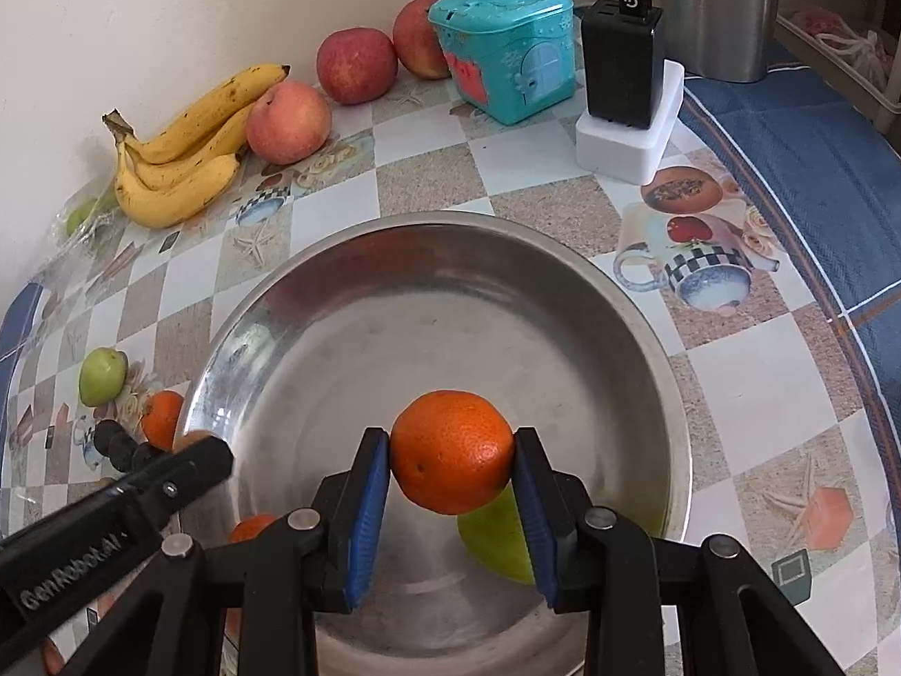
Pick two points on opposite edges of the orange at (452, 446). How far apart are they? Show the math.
Physical size ~ 3.6 cm
Endpoints: (452, 390), (452, 514)
Size in pixels = 514 - 390 = 124 px
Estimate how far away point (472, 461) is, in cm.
10.7
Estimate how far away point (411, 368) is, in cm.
20.6
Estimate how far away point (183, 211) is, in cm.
32.3
